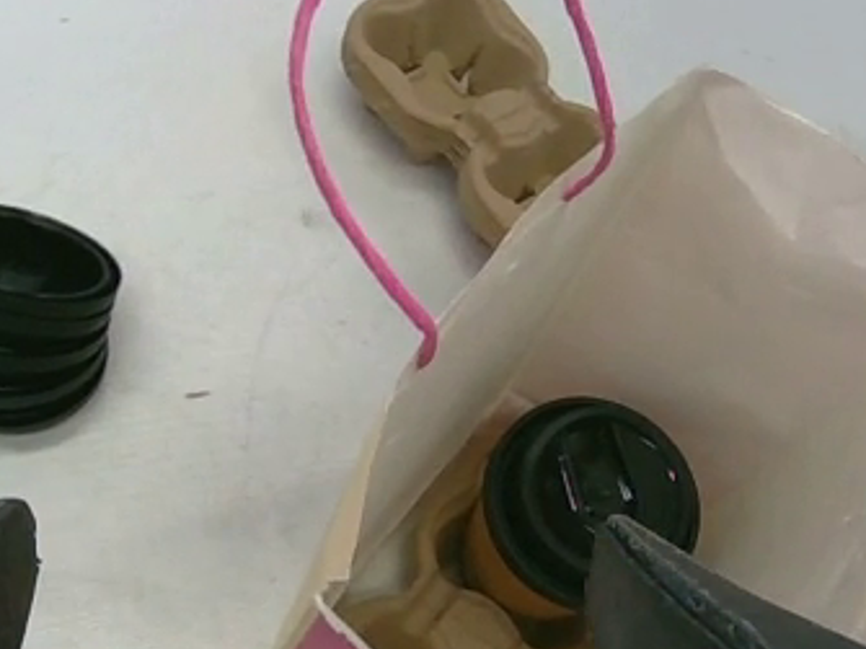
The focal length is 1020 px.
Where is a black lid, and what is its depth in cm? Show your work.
Location: (585, 461)
Edges: (495, 540), (674, 446)
Span in pixels = sqrt((674 - 495)^2 + (540 - 446)^2) = 202 px
True span ≈ 8.3 cm
Distance = focal length * true span / span in pixels = 1020 * 8.3 / 202 = 41.9 cm
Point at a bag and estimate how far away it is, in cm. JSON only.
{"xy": [740, 285], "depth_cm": 34.6}
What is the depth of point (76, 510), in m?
0.484
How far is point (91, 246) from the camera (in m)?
0.484
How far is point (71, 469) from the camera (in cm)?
49.3
